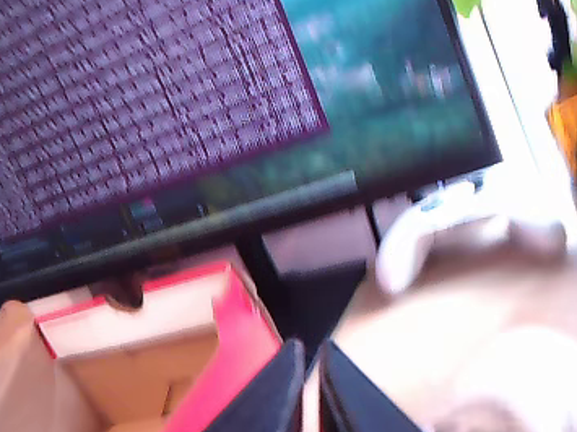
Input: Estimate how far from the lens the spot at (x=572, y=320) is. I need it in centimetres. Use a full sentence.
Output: The scene depth at the spot at (x=572, y=320) is 48.2 centimetres.
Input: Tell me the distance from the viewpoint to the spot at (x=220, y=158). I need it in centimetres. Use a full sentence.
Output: Relative to the camera, the spot at (x=220, y=158) sits at a depth of 54.5 centimetres.
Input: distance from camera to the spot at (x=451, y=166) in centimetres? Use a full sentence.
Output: Along the camera's viewing axis, the spot at (x=451, y=166) is 47.8 centimetres out.
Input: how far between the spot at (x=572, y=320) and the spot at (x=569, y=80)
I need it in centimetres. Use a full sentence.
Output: The Euclidean distance from the spot at (x=572, y=320) to the spot at (x=569, y=80) measures 15.6 centimetres.
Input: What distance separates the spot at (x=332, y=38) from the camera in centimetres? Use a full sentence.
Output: Measured from the camera, the spot at (x=332, y=38) is 47.7 centimetres away.
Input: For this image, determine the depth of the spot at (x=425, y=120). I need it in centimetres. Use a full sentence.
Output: The estimated depth of the spot at (x=425, y=120) from the camera is 47.2 centimetres.
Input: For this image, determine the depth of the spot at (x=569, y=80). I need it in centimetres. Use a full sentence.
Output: The spot at (x=569, y=80) appears at a camera distance of 47.1 centimetres.
